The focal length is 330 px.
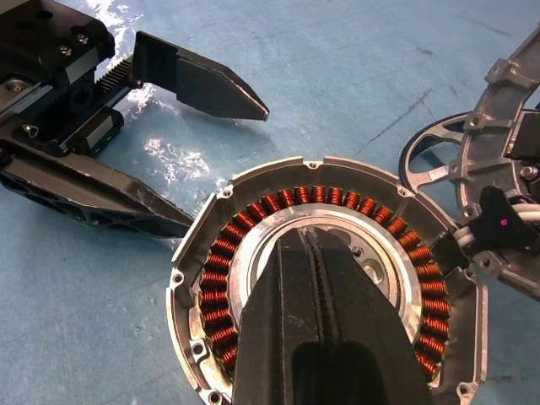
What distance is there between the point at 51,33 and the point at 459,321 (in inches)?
7.01

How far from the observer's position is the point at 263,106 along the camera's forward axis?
16.7cm

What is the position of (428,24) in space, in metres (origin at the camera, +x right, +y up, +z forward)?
(0.120, 0.134, 0.243)

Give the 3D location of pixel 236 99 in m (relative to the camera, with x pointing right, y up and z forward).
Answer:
(-0.015, 0.053, 0.166)

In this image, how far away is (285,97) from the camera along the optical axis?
197 mm

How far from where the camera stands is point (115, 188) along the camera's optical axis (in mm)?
117

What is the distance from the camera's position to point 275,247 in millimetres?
87

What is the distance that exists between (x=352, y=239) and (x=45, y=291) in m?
0.120

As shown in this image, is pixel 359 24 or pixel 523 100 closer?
pixel 523 100

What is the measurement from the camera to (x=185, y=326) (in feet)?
0.336

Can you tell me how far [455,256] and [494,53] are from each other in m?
0.190

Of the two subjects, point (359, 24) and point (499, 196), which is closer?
point (499, 196)

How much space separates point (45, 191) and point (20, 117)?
31 millimetres

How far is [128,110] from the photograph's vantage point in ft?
0.622

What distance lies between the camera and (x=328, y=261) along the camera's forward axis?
7.6cm

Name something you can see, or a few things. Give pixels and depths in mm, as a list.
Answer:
- motor housing [211,278]: 109 mm

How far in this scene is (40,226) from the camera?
0.146 metres

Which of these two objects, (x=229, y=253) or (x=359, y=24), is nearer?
(x=229, y=253)
